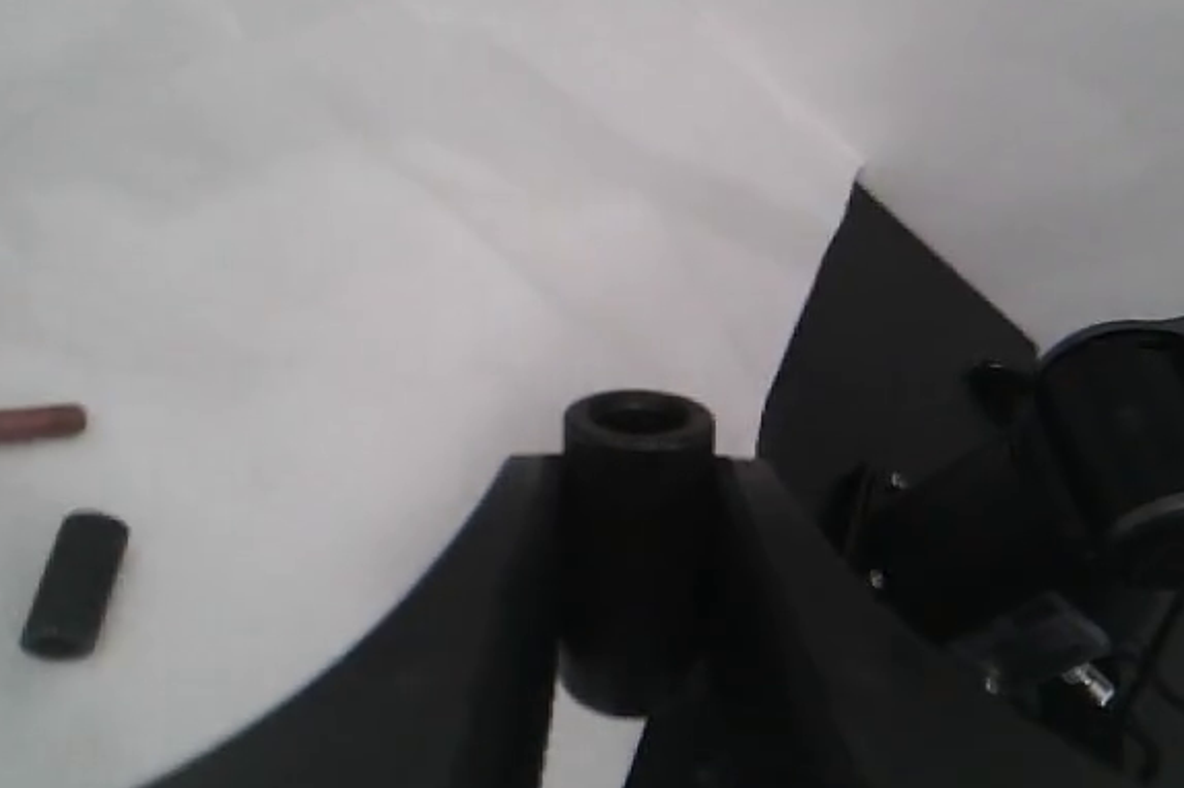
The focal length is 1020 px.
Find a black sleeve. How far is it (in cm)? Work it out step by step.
Pixel: (638, 553)
Edges: (638, 390), (638, 716)
Span in pixels = 716 - 390 = 326 px
Physical span ≈ 3.4 cm
Depth = focal length * physical span / span in pixels = 1020 * 3.4 / 326 = 10.6 cm
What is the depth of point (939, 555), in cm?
43.2
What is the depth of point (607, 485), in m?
0.101
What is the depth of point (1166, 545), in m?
0.358
